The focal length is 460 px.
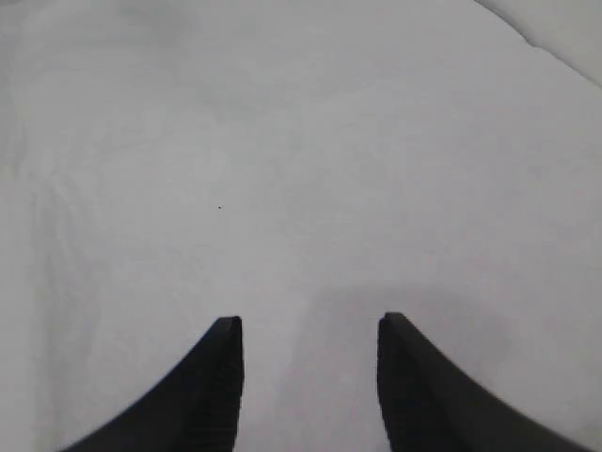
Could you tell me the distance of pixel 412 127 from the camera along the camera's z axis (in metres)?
0.311

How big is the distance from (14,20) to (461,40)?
14.74 inches

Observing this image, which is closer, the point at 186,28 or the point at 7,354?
the point at 7,354

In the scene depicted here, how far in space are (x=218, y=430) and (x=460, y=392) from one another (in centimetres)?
4.8

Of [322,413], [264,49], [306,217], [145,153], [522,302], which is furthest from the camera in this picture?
[264,49]

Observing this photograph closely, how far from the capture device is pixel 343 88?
0.339m

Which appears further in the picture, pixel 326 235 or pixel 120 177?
pixel 120 177

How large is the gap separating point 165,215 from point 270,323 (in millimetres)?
90

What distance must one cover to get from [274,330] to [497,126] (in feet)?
0.669

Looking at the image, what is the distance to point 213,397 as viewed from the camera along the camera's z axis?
0.090 meters

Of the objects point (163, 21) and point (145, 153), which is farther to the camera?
point (163, 21)

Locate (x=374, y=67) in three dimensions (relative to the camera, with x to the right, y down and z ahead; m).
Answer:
(0.051, -0.107, 0.356)

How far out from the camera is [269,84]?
34.1 cm

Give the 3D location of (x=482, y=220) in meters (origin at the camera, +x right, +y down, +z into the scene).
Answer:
(0.097, 0.008, 0.260)

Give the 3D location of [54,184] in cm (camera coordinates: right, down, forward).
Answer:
(-14.9, -1.3, 27.5)

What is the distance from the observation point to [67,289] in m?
0.229

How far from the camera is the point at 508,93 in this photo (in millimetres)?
336

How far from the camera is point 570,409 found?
0.195m

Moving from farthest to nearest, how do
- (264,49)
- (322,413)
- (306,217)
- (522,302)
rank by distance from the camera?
(264,49), (306,217), (522,302), (322,413)

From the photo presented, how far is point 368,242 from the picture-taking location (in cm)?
24.9

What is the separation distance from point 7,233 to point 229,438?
0.209 m

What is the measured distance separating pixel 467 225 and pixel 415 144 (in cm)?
6.8

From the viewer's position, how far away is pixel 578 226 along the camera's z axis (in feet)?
0.847
